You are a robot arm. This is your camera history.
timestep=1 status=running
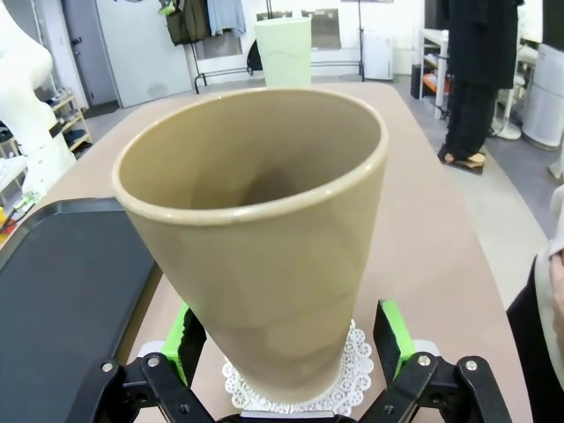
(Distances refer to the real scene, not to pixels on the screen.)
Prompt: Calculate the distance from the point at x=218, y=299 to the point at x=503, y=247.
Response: roughly 1.667 metres

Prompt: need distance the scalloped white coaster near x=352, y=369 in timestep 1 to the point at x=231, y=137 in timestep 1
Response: roughly 0.156 metres

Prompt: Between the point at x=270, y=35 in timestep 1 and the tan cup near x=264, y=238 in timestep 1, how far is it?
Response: roughly 0.430 metres

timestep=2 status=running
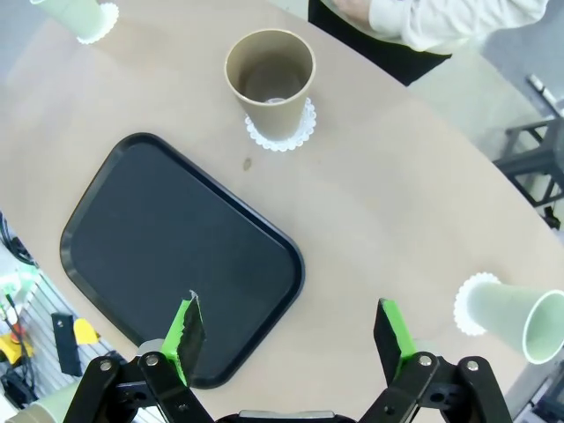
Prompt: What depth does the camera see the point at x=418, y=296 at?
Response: roughly 0.418 metres

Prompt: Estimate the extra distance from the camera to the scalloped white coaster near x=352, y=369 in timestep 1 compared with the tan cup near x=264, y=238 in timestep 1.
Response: roughly 0.120 metres

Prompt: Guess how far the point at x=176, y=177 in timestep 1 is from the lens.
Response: roughly 0.115 metres

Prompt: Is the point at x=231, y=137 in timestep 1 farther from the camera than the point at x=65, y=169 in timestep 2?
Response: no

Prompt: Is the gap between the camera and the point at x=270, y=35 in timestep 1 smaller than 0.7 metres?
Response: yes

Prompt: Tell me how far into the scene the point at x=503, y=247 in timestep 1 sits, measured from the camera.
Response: roughly 1.329 metres

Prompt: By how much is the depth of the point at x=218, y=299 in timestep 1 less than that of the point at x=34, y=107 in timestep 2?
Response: 0.369 metres

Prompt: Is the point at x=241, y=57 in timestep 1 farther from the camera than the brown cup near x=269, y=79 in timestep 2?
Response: yes

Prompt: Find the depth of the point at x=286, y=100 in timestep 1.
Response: roughly 0.121 metres

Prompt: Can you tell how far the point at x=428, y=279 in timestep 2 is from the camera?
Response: roughly 0.418 metres

